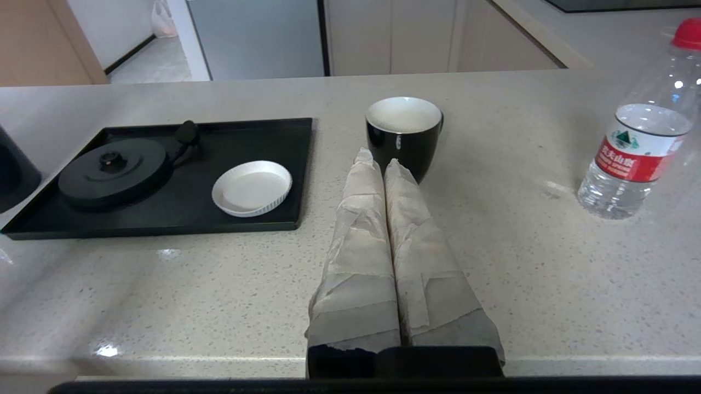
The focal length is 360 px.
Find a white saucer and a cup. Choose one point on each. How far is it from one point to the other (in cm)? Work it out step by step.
White saucer: at (252, 187), depth ≈ 46.8 cm
Cup: at (402, 118), depth ≈ 45.1 cm
Offset in the image plane ≈ 21.5 cm
Depth offset = 46.8 - 45.1 = 1.7 cm
Distance = √(offset in the image plane² + depth offset²) = √(21.5² + 1.7²) = 21.6 cm
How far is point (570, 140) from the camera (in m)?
0.520
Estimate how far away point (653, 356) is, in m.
0.299
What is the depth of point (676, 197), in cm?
42.8
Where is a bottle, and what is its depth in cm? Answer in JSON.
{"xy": [655, 113], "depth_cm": 32.8}
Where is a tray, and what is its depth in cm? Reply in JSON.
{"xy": [178, 211], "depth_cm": 44.3}
